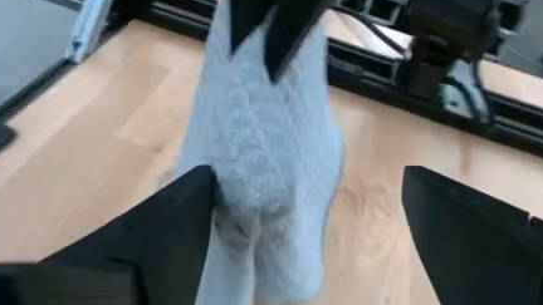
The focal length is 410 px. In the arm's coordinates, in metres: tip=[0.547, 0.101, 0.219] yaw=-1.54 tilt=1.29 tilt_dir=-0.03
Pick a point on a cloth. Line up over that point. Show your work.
Cloth: at (264, 134)
Going straight down, the gripper lands at: (298, 215)
Error right in the picture ≈ -0.013 m
Error up in the picture ≈ 0.015 m
Picture right, in the arm's axes = (cos(yaw), sin(yaw)) = (cos(-1.54), sin(-1.54)) = (0.031, -1.000)
Picture up, in the arm's axes = (-sin(yaw), cos(yaw)) = (1.000, 0.031)
Move = error right × picture right + error up × picture up = -0.013 × (0.031, -1.000) + 0.015 × (1.000, 0.031) = (0.015, 0.013) m
Target = tip + move = (0.547, 0.101) + (0.015, 0.013) = (0.562, 0.114) m
Length of the move = √(0.015² + 0.013²) = 0.01985 m
Lined up already (within 0.02 m)? 0.01985 < 0.02, so yes
